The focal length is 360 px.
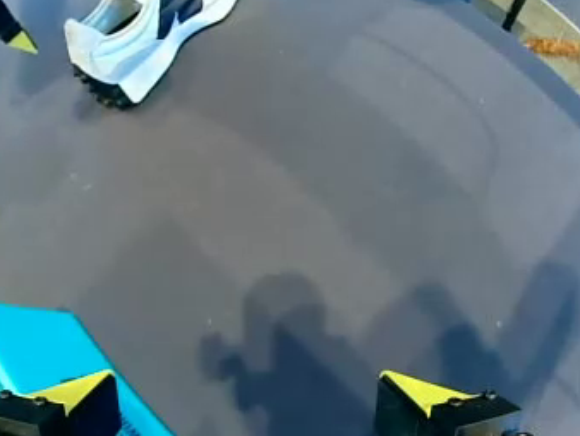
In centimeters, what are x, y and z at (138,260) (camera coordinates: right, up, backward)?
(-14.5, -4.0, -32.5)

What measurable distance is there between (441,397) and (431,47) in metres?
0.424

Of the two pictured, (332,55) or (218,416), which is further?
(332,55)

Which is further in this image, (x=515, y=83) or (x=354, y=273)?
(x=515, y=83)

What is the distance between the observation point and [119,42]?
30.9 centimetres

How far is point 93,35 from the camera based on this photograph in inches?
11.27

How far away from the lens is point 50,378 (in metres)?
0.199

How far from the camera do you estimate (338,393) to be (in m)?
0.287

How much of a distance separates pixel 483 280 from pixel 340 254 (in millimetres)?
145

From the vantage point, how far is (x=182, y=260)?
12.77 inches

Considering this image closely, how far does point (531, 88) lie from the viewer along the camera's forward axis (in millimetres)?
378

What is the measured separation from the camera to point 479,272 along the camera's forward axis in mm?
315

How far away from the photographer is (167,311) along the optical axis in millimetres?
310

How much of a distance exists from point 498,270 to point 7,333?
42.7 cm

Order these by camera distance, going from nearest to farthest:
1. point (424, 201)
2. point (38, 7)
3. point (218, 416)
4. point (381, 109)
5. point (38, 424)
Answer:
point (38, 424)
point (218, 416)
point (424, 201)
point (381, 109)
point (38, 7)

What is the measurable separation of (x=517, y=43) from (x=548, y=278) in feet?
1.068

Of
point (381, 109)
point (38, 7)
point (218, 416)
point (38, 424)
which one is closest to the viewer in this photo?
point (38, 424)

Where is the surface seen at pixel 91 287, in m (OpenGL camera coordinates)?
(-0.196, -0.068, -0.318)

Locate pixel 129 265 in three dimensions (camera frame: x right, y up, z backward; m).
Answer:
(-0.154, -0.045, -0.324)

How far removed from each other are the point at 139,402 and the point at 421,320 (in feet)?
0.877

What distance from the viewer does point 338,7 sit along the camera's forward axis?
0.414 meters

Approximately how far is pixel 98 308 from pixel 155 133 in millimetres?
193

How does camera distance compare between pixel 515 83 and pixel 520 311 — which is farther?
pixel 515 83
